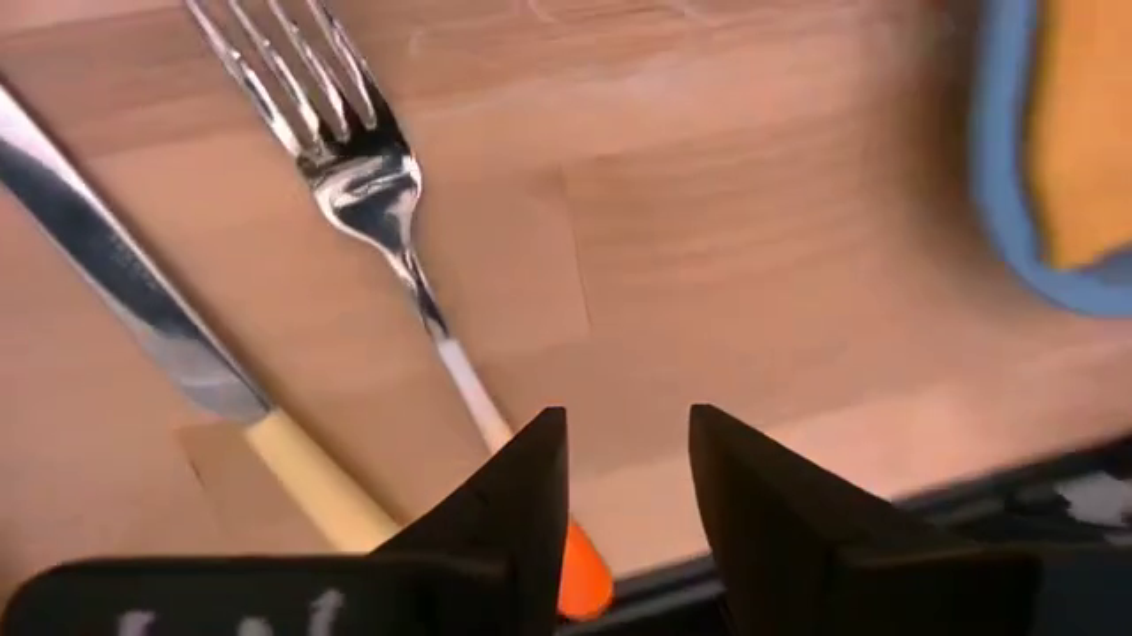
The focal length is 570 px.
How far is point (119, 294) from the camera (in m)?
0.143
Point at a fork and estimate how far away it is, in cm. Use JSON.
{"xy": [347, 149], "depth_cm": 13.9}
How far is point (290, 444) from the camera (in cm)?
16.6
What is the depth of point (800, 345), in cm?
18.6
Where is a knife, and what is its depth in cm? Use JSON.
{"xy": [41, 177], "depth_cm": 13.0}
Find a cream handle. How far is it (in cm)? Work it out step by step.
Location: (344, 511)
Opposite edges: (297, 503), (334, 465)
Apparent size = √((334 - 297)² + (503 - 465)²) = 53 px
Actual size ≈ 1.7 cm
Distance = focal length · actual size / apparent size = 570 · 1.7 / 53 = 18.3 cm
